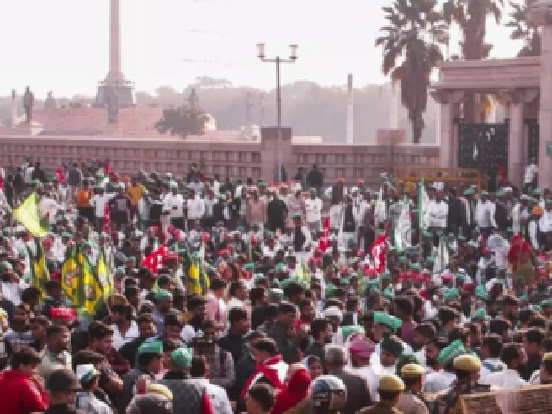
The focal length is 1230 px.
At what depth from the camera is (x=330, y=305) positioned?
13075 mm

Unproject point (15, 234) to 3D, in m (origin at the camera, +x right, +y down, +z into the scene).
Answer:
(-4.41, 0.51, 22.18)

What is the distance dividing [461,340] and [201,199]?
1674 cm

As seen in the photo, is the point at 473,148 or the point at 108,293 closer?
the point at 108,293

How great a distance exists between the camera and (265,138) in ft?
125

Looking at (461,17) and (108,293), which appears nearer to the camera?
(108,293)

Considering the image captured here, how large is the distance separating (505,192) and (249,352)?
17456 mm

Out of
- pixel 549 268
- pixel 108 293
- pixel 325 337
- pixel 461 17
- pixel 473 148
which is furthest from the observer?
pixel 461 17

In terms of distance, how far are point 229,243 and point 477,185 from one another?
32.6ft

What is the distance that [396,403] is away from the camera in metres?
8.49

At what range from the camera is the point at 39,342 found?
1156 centimetres

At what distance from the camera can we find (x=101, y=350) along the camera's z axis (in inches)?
435

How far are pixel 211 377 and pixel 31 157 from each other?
38166mm

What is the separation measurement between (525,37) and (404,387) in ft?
148

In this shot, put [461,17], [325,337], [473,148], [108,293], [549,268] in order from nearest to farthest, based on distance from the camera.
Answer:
[325,337] → [108,293] → [549,268] → [473,148] → [461,17]

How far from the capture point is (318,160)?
1507 inches

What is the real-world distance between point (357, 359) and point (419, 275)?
7.12 m

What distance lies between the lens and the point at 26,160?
45358 mm

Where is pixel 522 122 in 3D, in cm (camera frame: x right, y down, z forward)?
(651, -228, 3230)

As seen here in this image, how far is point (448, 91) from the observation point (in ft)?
116

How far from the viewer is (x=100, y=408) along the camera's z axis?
29.4 ft

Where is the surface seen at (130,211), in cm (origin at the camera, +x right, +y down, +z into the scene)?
(-312, 12, 2778)

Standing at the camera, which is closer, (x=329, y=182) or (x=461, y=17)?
(x=329, y=182)
